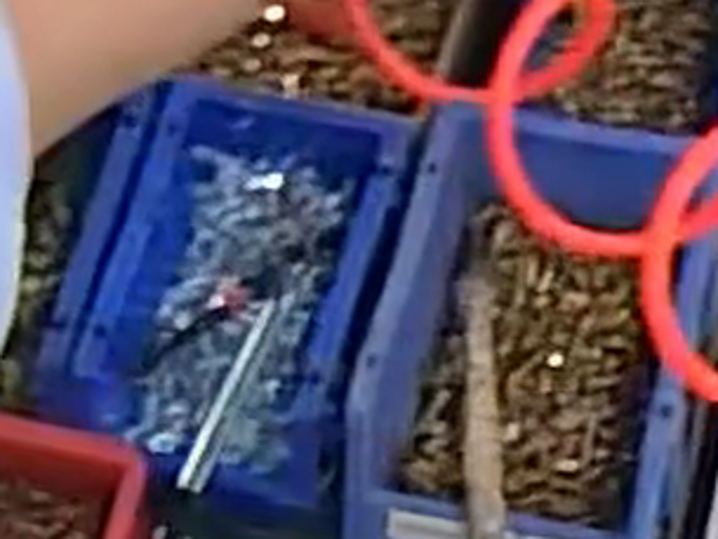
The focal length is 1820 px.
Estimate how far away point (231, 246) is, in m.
0.712
